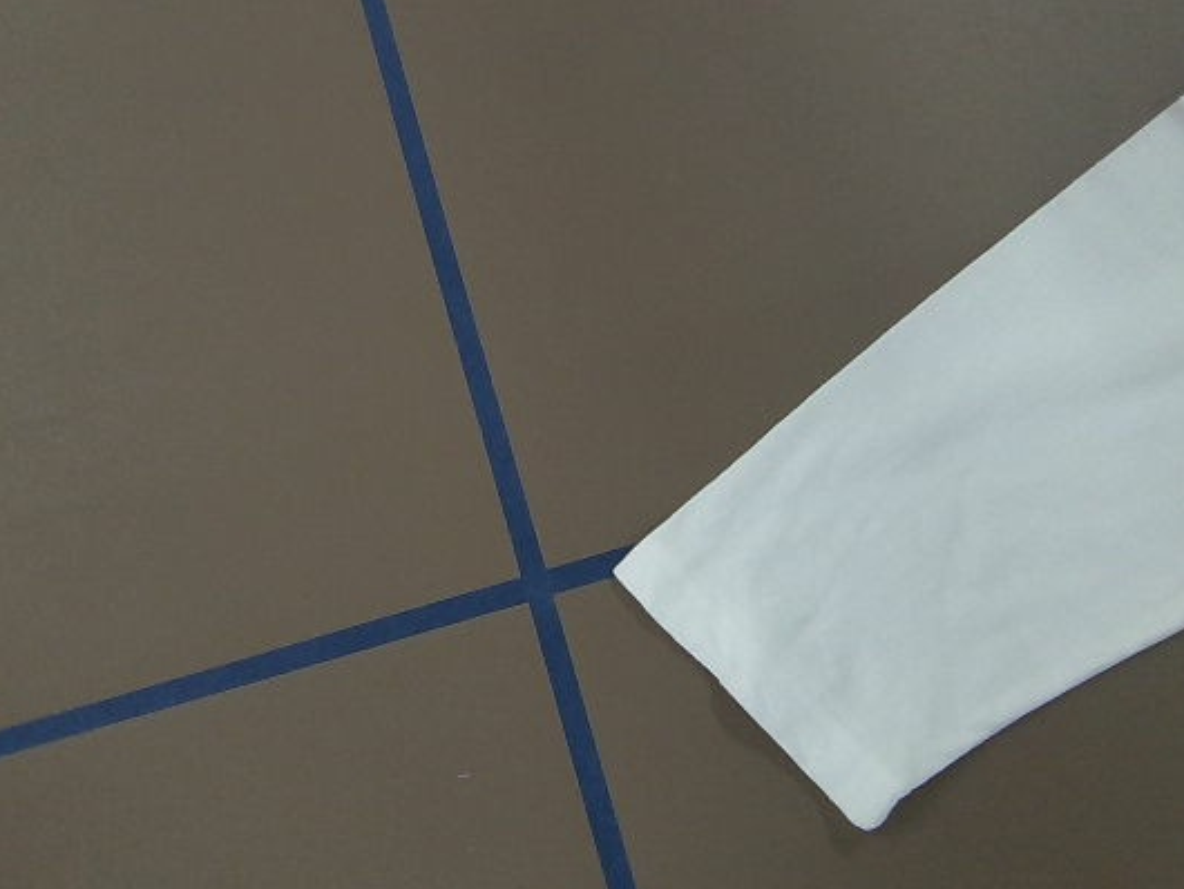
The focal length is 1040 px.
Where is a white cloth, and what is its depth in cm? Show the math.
Location: (999, 508)
Edge pixels: (923, 306), (1181, 628)
Apparent span = √((1181 - 923)² + (628 - 306)²) = 413 px
Real span ≈ 14.9 cm
Distance = focal length · real span / apparent span = 1040 · 14.9 / 413 = 37.5 cm
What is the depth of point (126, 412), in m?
0.431
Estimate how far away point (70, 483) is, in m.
0.426
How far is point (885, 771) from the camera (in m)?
0.369
